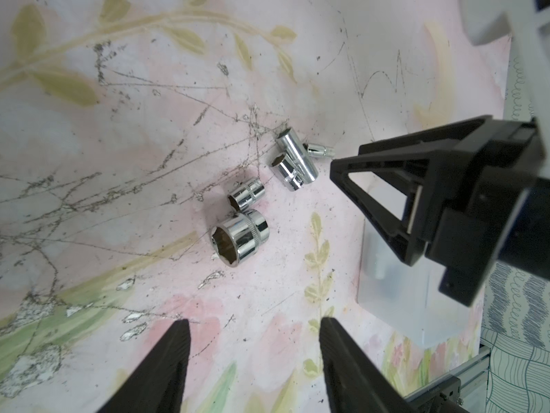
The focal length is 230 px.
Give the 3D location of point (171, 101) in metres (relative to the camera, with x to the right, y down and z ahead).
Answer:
(-0.070, -0.066, 0.147)

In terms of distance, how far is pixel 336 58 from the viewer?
240 mm

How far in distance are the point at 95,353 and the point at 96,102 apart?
0.139 meters

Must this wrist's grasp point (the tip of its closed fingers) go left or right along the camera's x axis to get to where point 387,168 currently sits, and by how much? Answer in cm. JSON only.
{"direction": "right", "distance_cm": 7.4}

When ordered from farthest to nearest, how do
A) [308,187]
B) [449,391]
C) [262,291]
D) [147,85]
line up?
[449,391]
[308,187]
[262,291]
[147,85]

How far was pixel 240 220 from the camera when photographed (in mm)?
157

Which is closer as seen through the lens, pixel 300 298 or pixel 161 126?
pixel 161 126

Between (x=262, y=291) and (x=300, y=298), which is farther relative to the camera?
(x=300, y=298)

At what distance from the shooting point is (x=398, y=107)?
0.314 meters

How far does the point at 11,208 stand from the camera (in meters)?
0.105

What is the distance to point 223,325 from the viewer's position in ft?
0.594

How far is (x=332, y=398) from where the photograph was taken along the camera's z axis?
0.285 ft

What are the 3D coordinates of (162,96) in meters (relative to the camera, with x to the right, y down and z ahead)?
(-0.074, -0.068, 0.144)

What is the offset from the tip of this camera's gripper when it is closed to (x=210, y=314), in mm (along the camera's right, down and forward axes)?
(-41, 28, 78)

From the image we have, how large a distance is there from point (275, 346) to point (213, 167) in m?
0.160

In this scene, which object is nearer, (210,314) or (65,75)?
(65,75)

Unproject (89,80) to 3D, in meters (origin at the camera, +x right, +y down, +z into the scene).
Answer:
(-0.106, -0.067, 0.120)

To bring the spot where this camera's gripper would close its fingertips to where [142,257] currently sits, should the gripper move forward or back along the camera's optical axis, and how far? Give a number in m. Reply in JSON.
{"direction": "forward", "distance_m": 0.047}

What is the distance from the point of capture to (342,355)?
77 mm

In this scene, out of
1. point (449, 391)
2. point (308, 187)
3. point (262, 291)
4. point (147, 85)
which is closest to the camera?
point (147, 85)

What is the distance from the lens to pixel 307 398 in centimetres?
24.3

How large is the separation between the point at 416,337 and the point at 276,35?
278 mm

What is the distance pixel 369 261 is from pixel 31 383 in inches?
11.32

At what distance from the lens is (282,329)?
8.58 inches

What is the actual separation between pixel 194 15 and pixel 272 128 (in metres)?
0.092

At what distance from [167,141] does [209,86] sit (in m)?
0.050

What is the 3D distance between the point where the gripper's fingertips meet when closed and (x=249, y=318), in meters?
0.108
